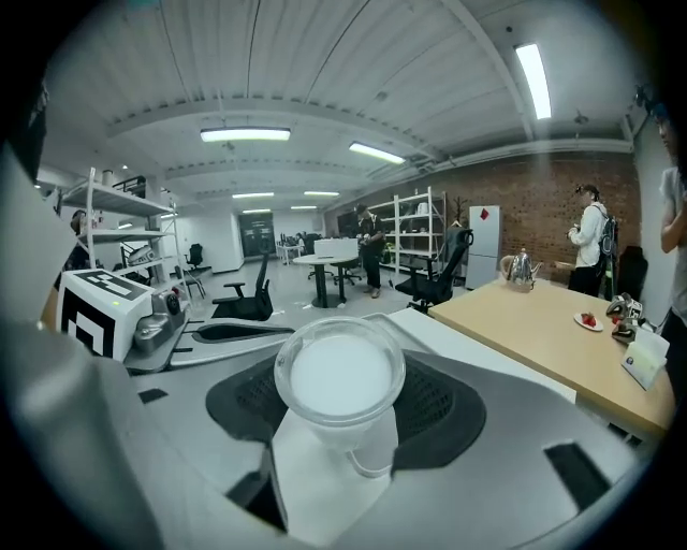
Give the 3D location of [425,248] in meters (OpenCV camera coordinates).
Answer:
(1.987, -0.560, 3.710)

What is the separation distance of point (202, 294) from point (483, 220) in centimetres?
560.3

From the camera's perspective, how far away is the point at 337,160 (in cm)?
340.8

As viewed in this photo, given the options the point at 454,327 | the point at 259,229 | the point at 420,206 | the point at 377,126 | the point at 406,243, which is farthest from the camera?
the point at 259,229

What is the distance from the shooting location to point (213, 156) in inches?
86.70

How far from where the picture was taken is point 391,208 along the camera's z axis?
4425mm

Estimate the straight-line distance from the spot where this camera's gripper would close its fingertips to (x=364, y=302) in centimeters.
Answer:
242.8

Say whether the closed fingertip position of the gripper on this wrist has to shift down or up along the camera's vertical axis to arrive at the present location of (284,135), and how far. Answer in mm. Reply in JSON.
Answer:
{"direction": "up", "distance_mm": 1860}

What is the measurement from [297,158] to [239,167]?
1291 millimetres

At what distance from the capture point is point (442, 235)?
3.234 metres

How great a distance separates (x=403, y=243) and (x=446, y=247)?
1324 millimetres

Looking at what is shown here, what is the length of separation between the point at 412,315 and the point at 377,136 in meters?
3.124

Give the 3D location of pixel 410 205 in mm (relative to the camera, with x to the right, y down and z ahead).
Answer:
(1643, -1635, 3705)

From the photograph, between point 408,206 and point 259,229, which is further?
point 259,229

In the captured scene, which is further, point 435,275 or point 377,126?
point 435,275

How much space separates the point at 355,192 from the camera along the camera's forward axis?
5717mm

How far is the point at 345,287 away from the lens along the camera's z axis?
3.174 meters

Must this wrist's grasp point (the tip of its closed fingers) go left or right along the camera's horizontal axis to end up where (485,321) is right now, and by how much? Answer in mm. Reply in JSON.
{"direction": "right", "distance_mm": 523}

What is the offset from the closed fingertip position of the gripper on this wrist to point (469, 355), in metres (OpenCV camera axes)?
(0.336, 0.167, 0.230)

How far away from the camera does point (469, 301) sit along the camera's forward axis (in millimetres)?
646

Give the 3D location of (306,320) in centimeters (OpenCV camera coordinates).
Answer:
(-49.4, 64.1, 203.8)

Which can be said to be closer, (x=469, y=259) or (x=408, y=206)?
(x=469, y=259)

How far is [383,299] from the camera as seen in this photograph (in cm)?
256.8

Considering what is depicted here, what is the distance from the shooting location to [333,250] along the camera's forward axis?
2.244 meters

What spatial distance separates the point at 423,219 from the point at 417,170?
1186 mm

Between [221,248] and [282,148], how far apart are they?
4683 mm

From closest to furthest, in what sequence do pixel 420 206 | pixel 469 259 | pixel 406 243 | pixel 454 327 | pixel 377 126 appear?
pixel 454 327
pixel 377 126
pixel 469 259
pixel 420 206
pixel 406 243
